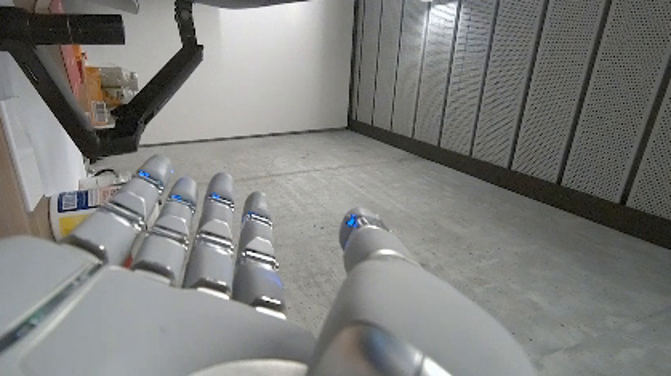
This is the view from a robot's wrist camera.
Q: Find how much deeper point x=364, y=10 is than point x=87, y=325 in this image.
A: 225.9 centimeters.
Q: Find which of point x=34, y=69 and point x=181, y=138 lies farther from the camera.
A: Point x=181, y=138.
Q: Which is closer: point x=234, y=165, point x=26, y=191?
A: Point x=26, y=191.
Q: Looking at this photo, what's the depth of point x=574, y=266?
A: 106.1 centimeters.
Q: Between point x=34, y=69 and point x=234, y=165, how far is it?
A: 130.8 centimeters.
